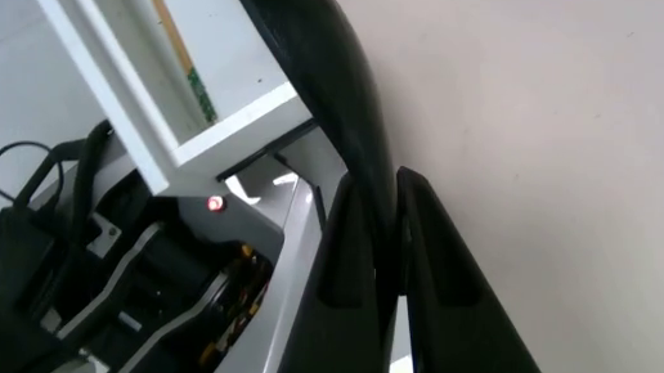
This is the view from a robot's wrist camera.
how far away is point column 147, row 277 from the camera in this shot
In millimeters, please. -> Around 722 millimeters
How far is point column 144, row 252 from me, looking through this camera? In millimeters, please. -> Around 735 millimeters
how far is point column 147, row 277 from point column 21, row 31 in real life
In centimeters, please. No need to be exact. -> Around 67 centimeters
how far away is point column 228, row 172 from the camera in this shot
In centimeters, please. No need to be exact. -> Around 58 centimeters
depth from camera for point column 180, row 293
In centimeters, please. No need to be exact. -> Around 72 centimeters
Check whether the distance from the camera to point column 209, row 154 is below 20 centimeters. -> No
